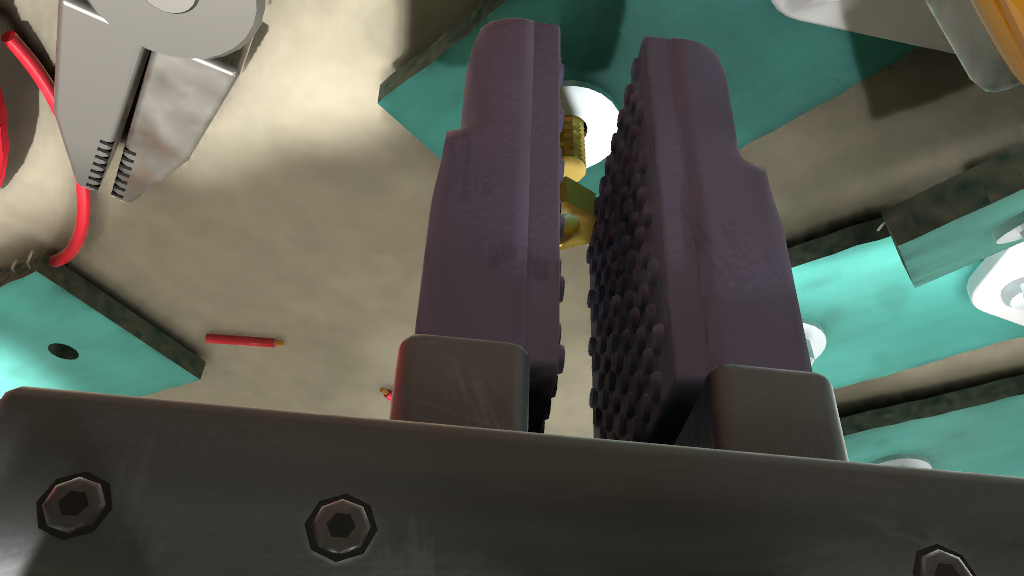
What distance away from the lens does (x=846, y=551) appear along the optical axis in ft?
0.217

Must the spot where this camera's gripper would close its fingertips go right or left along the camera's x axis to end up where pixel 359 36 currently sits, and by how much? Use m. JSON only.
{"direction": "left", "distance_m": 0.034}

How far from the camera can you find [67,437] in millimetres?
64

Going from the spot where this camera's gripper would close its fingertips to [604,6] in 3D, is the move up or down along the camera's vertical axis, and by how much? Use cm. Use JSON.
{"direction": "up", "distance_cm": 2.1}

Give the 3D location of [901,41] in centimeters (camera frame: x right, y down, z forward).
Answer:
(5.8, -3.6, 13.6)

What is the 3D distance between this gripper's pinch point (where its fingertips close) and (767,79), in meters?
0.038

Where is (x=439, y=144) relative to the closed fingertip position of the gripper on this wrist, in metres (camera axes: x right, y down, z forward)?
(-0.021, -0.003, 0.026)

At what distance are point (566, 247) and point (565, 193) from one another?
0.010 m

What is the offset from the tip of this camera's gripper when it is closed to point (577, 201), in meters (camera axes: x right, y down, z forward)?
(0.001, 0.008, 0.005)

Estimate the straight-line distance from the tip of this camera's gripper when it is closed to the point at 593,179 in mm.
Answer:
33

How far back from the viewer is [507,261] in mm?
87

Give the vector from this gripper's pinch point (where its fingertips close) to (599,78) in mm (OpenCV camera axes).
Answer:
(5, -12, 16)

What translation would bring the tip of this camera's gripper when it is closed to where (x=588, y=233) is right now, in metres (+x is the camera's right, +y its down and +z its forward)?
(0.003, 0.013, 0.009)

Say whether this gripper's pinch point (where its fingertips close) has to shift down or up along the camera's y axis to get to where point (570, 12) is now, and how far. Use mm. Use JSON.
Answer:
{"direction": "up", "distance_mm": 20}

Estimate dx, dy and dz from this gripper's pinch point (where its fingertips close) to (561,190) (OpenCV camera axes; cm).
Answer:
(-0.2, 0.7, 0.6)

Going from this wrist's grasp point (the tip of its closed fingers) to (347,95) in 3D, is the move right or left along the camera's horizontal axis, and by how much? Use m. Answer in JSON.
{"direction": "left", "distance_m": 0.038}

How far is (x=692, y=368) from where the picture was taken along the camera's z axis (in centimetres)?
8.4

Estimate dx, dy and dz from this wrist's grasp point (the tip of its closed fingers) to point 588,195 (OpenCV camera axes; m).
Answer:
(0.002, 0.007, 0.008)
